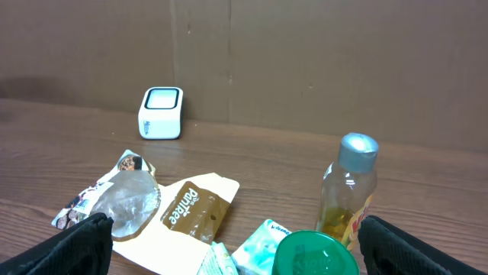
Q1. How far is the jar laterally from where the fingertips are? (Unit: cm)
A1. right: 6 centimetres

Q2. If the hand keeps moving straight where it points, how far until the fingertips are level with the jar? (Unit: cm)
A2. 7 centimetres

Q3. Figure out if the end effector must move up or down in its own image frame to point at the jar.
A3. down

